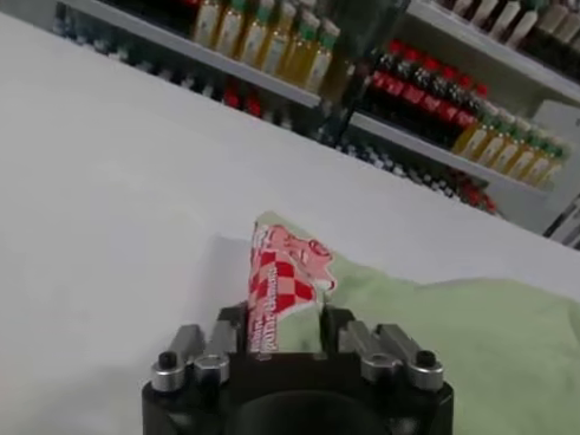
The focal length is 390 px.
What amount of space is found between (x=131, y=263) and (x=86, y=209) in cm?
5.3

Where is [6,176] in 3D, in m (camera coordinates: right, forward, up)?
(-0.182, 0.236, 0.026)

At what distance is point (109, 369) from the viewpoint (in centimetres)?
17.3

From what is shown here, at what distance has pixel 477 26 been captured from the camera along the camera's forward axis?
1.260m

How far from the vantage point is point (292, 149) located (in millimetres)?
496

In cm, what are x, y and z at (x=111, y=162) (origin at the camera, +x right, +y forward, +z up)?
(-14.3, 30.1, 4.4)

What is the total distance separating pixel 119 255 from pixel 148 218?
46mm

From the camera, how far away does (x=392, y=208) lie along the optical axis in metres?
0.490

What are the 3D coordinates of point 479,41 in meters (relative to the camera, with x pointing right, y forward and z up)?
(0.573, 1.235, 0.533)

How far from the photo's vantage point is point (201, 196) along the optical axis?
31.9 centimetres

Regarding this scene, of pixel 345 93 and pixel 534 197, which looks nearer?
pixel 345 93

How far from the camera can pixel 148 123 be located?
379 mm

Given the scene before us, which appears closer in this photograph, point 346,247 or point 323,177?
point 346,247

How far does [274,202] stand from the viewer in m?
0.368

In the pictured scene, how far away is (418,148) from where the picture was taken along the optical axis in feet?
4.498

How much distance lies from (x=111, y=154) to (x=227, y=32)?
959 millimetres

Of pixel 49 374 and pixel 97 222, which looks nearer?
pixel 49 374

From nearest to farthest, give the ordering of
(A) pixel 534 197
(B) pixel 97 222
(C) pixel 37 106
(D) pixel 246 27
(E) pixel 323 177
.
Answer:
1. (B) pixel 97 222
2. (C) pixel 37 106
3. (E) pixel 323 177
4. (D) pixel 246 27
5. (A) pixel 534 197

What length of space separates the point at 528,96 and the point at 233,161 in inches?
69.13

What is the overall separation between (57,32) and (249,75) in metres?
0.616

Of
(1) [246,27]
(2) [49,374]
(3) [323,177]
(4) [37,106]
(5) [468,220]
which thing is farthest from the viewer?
(1) [246,27]

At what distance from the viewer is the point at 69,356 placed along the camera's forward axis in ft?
0.553
